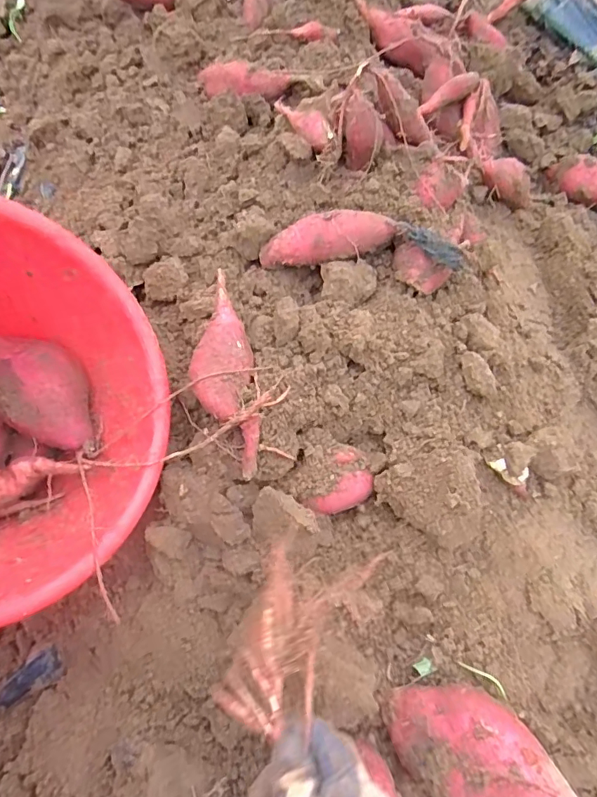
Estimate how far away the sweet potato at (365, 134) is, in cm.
59.0
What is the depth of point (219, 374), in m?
0.488
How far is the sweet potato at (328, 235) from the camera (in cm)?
58.6
